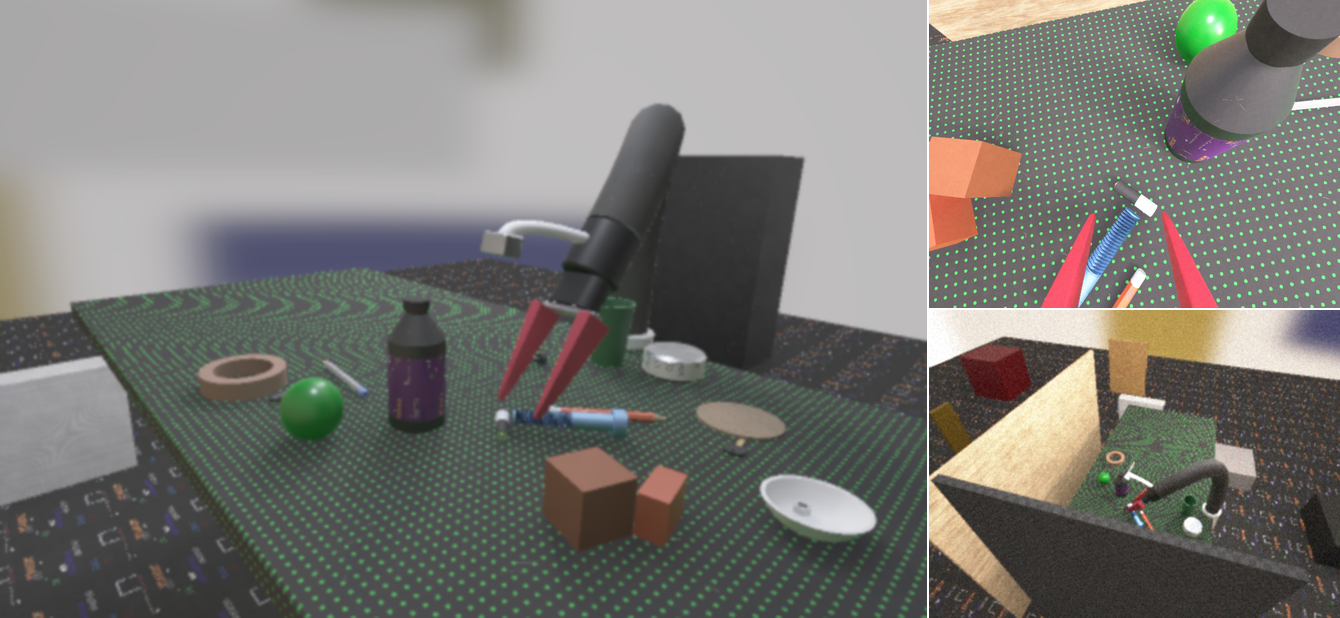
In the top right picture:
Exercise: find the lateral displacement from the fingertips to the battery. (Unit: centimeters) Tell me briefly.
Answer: For the battery: 0.7 centimeters to the right.
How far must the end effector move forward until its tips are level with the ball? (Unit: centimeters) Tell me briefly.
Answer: Around 7.9 centimeters to go.
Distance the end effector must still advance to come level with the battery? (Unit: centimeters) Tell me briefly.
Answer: Roughly 1.8 centimeters ahead of the tips.
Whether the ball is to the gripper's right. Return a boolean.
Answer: True
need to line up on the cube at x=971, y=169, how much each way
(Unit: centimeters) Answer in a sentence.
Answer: The move is 14.3 centimeters to the left and 4.6 centimeters up.
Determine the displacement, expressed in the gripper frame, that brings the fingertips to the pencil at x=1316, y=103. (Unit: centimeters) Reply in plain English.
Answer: Should be 22.3 centimeters to the right, 9.6 centimeters up and 7.1 centimeters forward.
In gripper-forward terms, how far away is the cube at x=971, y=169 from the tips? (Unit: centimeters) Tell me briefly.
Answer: Something like 1.4 centimeters.
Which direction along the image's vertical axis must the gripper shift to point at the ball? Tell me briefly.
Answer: Needs to go up.
